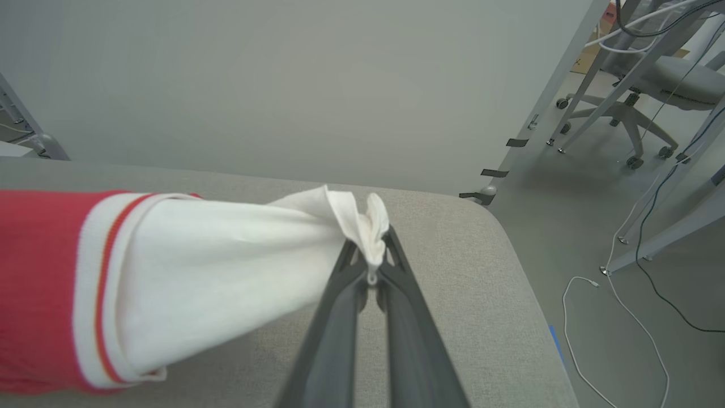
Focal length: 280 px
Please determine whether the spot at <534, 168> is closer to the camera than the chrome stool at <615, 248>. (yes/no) Chrome stool not visible.
